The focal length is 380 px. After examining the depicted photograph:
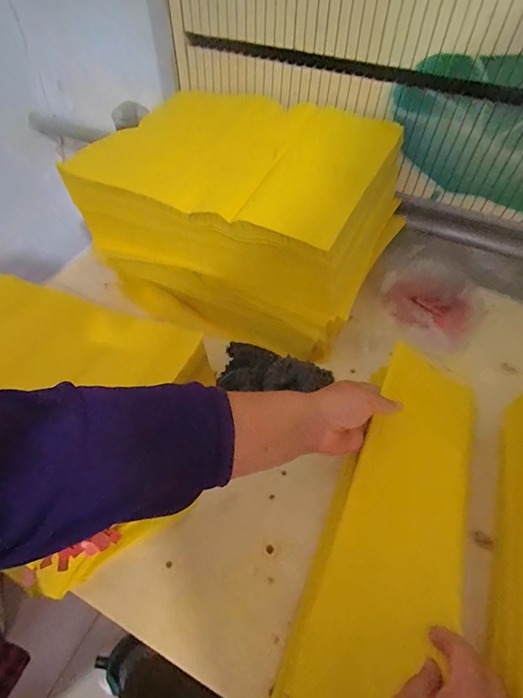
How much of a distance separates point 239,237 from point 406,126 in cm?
31.8

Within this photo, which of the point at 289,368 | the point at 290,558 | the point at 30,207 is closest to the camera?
the point at 290,558

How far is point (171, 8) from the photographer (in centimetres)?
57.4

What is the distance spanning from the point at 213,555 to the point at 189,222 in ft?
1.204

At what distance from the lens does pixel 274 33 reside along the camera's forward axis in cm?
53.3

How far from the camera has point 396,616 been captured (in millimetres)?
323

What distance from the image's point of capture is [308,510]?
41.2 cm

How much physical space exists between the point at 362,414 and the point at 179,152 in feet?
1.487

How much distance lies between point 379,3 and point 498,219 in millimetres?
326

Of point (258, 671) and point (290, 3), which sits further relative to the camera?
point (290, 3)

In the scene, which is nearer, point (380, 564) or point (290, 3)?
point (380, 564)

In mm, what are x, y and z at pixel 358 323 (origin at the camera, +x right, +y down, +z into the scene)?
(151, -40, 588)

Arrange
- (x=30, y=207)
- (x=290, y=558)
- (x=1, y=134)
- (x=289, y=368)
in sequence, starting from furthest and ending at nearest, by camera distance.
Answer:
(x=30, y=207) > (x=1, y=134) > (x=289, y=368) > (x=290, y=558)

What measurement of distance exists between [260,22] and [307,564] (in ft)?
2.280

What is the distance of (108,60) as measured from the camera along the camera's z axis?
100.2 cm

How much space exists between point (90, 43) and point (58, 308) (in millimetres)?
840

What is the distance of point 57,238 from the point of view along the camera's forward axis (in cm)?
121.4

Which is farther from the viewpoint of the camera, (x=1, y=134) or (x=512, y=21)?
(x=1, y=134)

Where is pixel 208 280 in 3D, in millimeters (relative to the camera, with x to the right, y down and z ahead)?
(-74, -95, 522)

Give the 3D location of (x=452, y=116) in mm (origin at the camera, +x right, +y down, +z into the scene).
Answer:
(253, -309, 502)

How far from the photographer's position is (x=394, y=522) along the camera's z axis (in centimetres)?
36.3

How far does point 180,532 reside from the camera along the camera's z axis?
1.312 ft

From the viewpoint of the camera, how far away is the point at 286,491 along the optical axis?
0.426m
